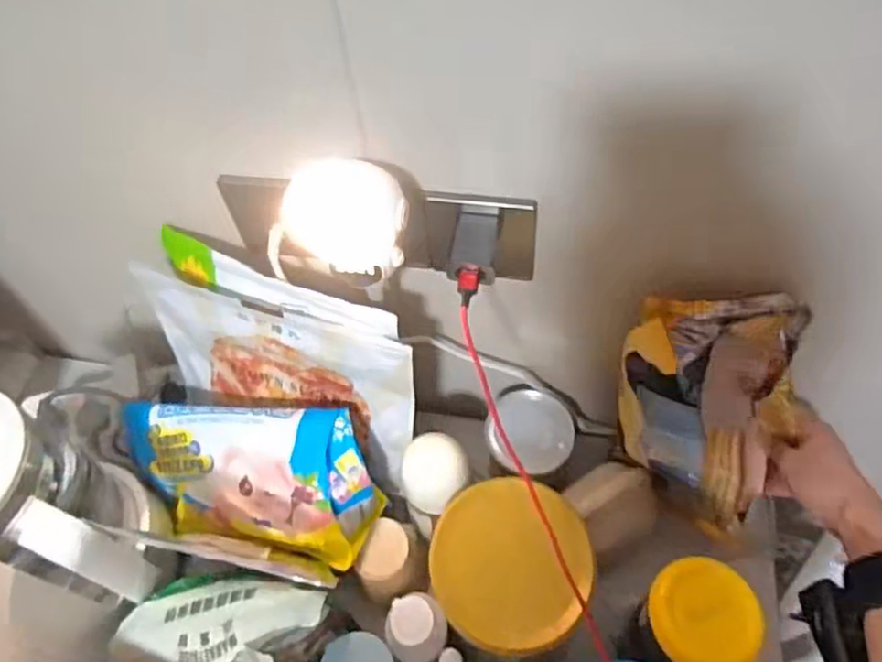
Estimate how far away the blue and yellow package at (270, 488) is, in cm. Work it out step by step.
Endpoints: (148, 483), (382, 491)
Actual span ≈ 21.5 cm
Apparent span = √((382 - 148)² + (491 - 483)²) = 234 px
Focal length ≈ 670 px
Depth = focal length · actual span / apparent span = 670 · 21.5 / 234 = 61.6 cm
